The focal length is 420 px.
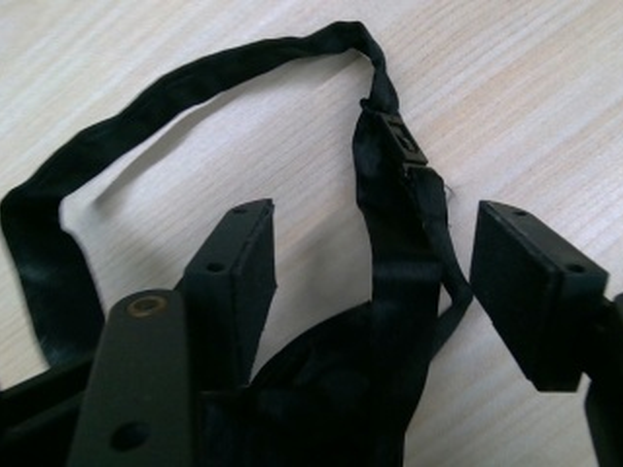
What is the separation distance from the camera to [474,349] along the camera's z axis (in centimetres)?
12.0

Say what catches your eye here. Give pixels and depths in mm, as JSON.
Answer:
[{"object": "small black buckle", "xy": [403, 141], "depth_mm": 109}, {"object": "black strap", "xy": [392, 242], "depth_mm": 87}]

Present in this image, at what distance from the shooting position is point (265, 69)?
0.411ft

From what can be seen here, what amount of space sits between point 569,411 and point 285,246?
0.096 meters

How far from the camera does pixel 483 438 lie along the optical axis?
4.68 inches

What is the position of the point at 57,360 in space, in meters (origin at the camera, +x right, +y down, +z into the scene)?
(-0.047, 0.024, 0.082)

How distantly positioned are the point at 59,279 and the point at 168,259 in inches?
1.23

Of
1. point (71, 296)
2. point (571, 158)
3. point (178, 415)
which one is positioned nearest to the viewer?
point (178, 415)

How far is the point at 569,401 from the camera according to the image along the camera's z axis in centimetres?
11.7

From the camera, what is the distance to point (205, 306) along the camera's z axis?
2.88 inches

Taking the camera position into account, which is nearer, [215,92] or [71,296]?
[71,296]

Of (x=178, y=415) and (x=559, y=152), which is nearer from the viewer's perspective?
(x=178, y=415)

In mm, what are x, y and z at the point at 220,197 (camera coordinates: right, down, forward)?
(-26, -11, 127)

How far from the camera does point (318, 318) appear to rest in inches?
4.87

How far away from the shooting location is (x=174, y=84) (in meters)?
0.123

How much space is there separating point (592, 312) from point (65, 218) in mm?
137

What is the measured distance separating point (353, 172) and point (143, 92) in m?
0.064

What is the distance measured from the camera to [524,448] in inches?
4.64
